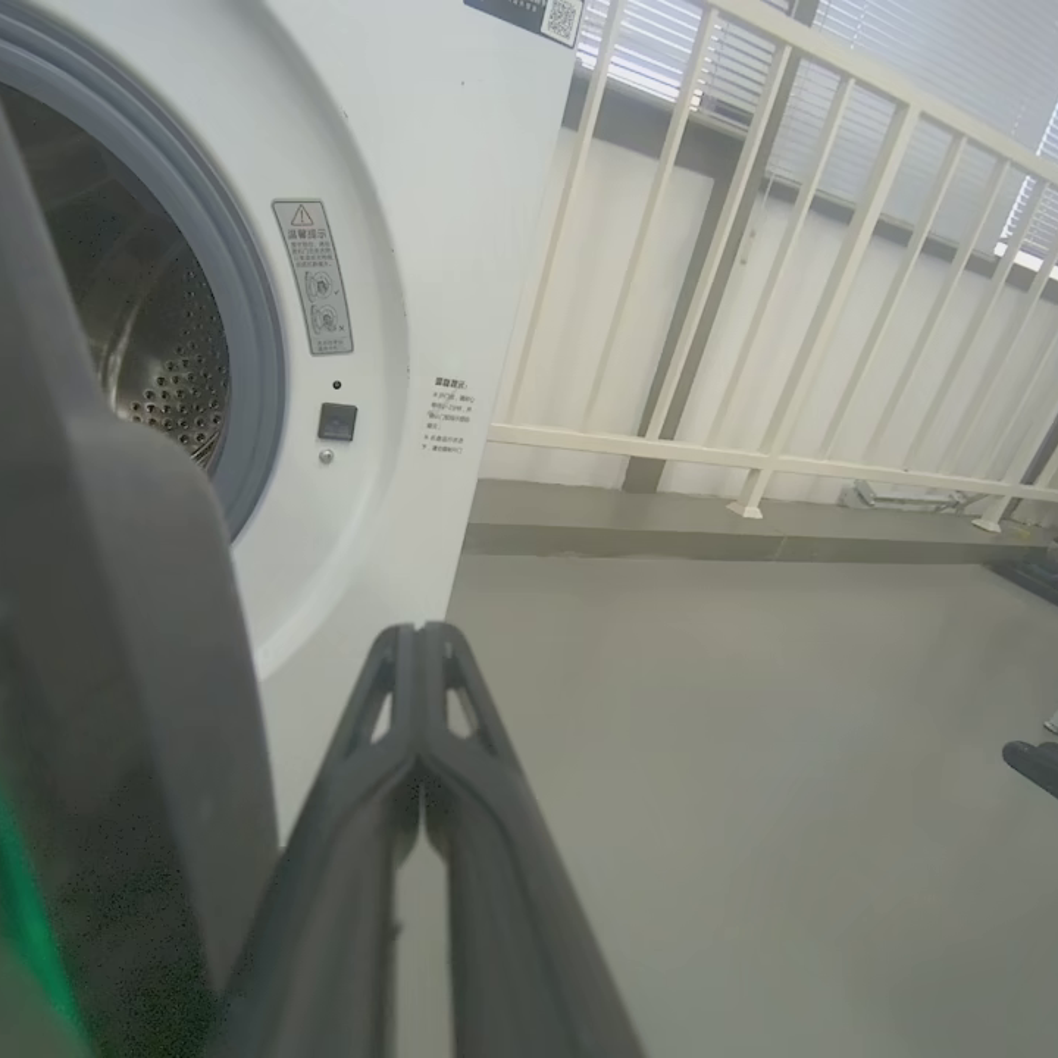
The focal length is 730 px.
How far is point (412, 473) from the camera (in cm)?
43.3
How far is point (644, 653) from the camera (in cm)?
118.5
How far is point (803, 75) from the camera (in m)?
1.16
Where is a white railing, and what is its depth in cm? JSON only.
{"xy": [974, 387], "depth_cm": 171.8}
